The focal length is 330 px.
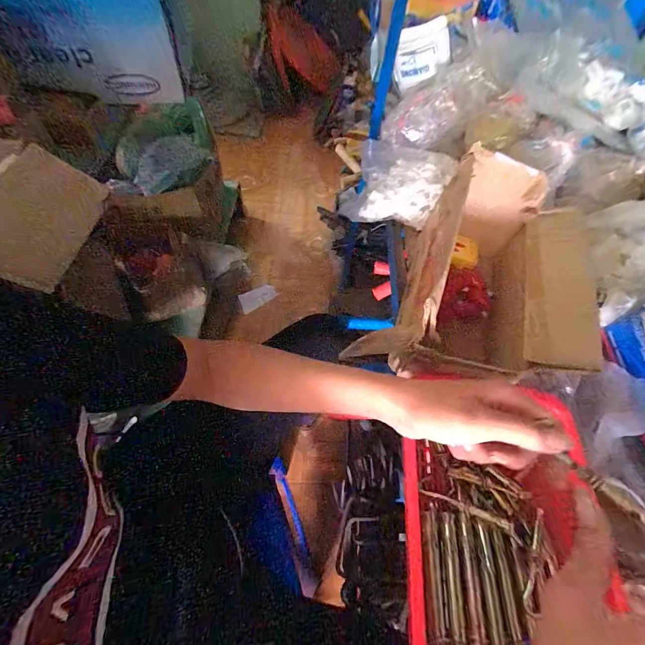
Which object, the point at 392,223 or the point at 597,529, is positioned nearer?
the point at 597,529

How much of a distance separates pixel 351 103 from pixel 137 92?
1265mm

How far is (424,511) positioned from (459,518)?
3.6cm

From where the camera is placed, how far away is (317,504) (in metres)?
1.003

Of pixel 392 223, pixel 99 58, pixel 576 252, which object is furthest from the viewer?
pixel 392 223

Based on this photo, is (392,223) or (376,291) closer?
(376,291)

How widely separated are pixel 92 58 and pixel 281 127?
1.434 m

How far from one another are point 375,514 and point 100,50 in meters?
1.135

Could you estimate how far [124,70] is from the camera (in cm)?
68.0

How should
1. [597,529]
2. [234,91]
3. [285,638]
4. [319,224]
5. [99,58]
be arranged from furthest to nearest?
1. [319,224]
2. [234,91]
3. [99,58]
4. [285,638]
5. [597,529]

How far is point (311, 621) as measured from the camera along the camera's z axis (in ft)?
1.978

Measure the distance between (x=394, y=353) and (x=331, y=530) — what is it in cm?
75.5

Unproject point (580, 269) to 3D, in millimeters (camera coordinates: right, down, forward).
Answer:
(339, -69, 433)

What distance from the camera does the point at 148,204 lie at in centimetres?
98.1

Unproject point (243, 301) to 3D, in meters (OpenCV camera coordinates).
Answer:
(-0.338, -0.088, 1.407)

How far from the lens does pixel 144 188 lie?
96.1 cm

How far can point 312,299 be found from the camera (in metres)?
1.443

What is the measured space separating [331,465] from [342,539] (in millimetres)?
291

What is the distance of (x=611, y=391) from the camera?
1.344 ft

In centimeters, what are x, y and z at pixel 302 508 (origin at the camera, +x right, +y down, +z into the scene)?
(-6.0, 56.9, 100.2)

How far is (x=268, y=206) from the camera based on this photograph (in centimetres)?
164.8

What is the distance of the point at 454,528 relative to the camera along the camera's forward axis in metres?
0.335

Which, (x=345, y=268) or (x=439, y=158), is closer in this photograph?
(x=439, y=158)
